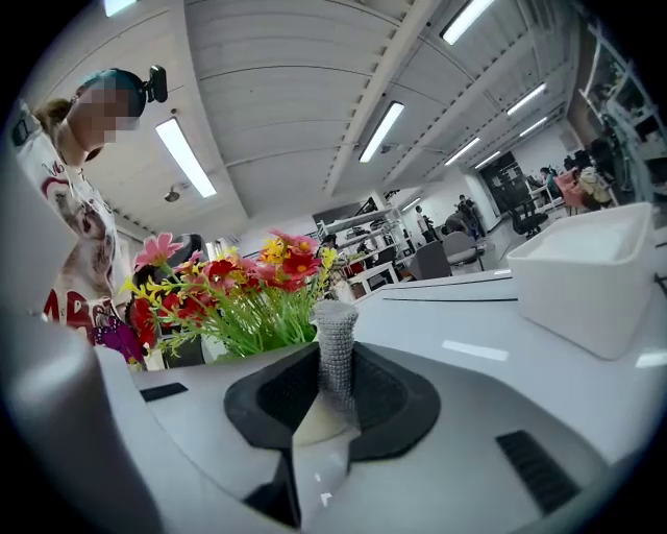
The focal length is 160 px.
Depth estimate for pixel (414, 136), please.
Close to 268.2 centimetres.

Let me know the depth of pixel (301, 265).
Somewhere near 12.7 centimetres.

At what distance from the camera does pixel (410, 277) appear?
I'd say 348.3 centimetres.

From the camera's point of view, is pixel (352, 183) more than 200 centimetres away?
Yep

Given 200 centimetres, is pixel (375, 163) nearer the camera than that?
Nope

